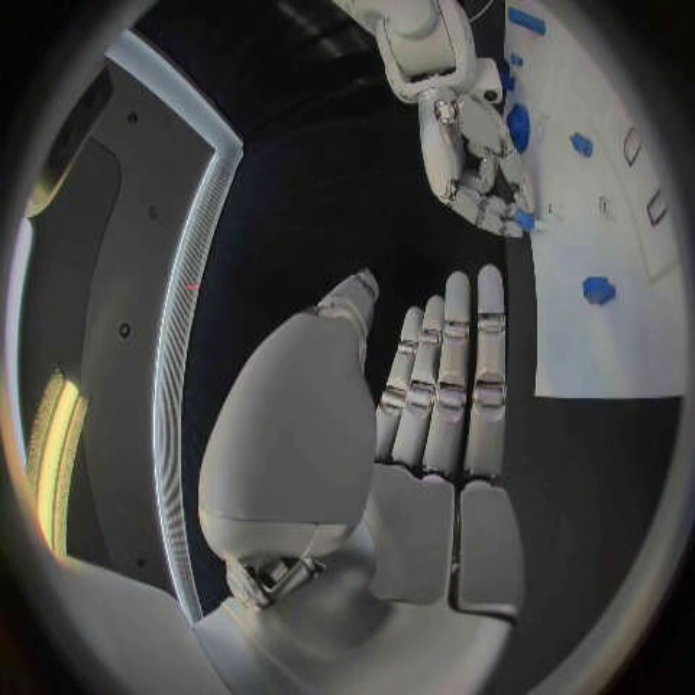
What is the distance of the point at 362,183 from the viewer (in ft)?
2.149

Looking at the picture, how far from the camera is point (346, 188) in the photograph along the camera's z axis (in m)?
0.679

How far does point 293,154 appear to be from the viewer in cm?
83.8

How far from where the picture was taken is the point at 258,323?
2.456 ft

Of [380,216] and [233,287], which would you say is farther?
[233,287]

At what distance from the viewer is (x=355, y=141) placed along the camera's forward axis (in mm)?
708

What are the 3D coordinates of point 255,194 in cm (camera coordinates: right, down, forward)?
(-53.8, -68.9, 90.1)

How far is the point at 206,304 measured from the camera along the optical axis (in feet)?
3.042

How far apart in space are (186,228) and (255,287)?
761 millimetres

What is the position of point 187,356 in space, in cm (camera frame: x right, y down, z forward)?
(-100.6, 4.6, 95.8)

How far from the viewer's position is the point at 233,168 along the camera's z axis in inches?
42.82

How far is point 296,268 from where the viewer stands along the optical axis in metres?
0.713

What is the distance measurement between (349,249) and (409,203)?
0.257m

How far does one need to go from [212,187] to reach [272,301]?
3.396 ft

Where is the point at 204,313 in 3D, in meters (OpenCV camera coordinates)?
(-0.827, -0.154, 0.922)

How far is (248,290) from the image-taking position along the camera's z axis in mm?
799

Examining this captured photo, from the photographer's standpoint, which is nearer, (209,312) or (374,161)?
(374,161)

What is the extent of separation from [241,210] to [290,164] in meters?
0.359

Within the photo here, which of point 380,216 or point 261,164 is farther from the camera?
point 261,164

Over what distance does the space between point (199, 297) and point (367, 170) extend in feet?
3.581

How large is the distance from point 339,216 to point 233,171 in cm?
115.1
